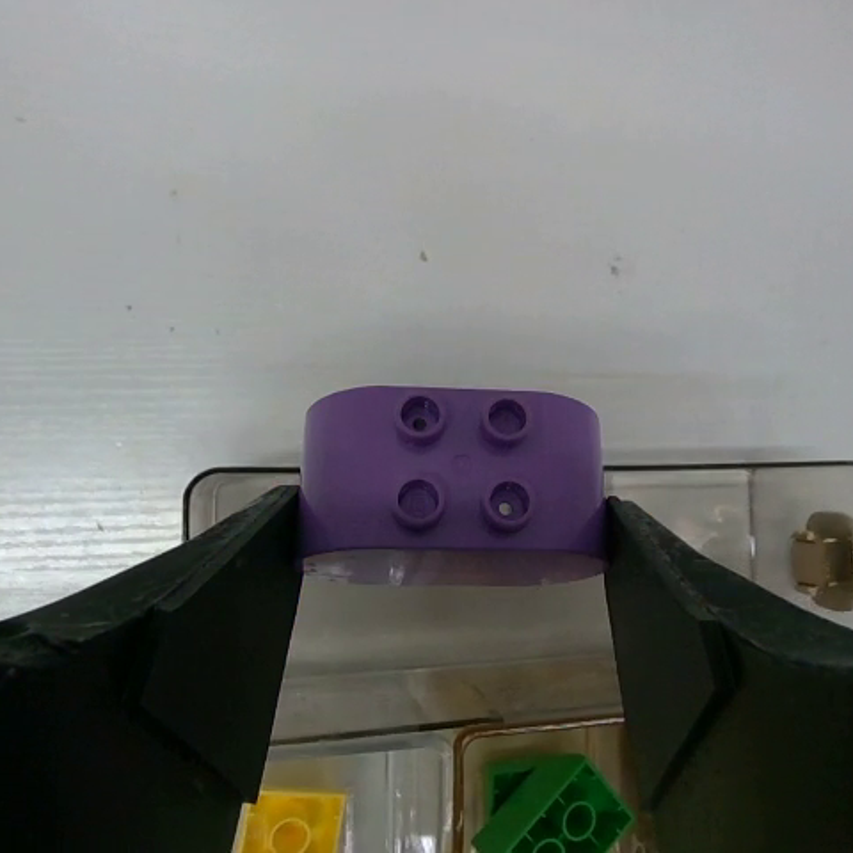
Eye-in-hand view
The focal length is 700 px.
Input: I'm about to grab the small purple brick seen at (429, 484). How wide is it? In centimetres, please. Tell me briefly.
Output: Close to 5.7 cm.
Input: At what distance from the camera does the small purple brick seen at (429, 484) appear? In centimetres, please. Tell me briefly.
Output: 12.4 cm or so.
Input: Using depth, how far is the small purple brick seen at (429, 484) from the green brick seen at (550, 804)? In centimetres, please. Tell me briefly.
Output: About 16.2 cm, straight-line.
